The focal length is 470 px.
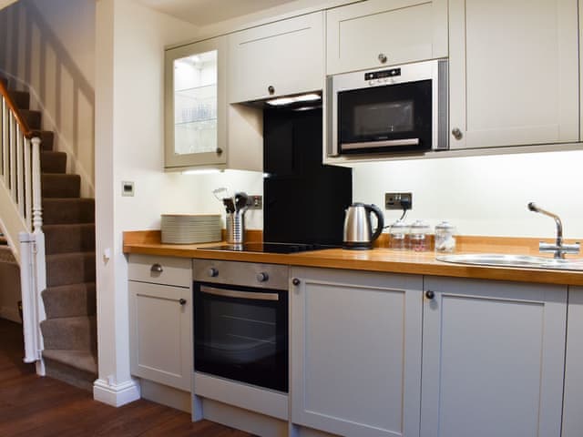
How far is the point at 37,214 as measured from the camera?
3.29 metres

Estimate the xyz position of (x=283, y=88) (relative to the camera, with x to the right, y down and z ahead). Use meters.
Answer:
(-0.04, -0.68, 2.47)

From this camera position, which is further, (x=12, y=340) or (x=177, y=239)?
(x=12, y=340)

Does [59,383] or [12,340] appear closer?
[59,383]

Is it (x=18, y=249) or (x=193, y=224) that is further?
(x=18, y=249)

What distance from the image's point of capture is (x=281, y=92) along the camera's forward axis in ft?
8.12

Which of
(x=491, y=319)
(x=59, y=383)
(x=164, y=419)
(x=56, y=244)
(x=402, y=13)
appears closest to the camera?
(x=491, y=319)

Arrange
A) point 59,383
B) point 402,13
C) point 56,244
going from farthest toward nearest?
1. point 56,244
2. point 59,383
3. point 402,13

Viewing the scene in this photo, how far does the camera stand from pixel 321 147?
2662 mm

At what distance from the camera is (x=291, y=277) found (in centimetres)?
213

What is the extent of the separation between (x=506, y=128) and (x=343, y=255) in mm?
847

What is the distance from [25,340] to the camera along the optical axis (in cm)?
315

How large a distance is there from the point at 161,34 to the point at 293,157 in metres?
1.16

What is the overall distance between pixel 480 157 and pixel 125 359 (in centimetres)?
226

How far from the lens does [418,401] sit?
71.7 inches

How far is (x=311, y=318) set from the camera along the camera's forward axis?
2.09m

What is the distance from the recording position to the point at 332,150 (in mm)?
2340

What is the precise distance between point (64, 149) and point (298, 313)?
3.38m

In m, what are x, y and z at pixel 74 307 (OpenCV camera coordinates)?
(-1.56, 0.64, 3.38)

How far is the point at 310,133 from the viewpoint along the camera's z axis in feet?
8.91

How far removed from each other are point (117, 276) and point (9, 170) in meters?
1.78

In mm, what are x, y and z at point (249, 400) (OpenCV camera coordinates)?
(-205, 880, 2285)

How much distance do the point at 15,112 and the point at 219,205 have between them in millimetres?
1691
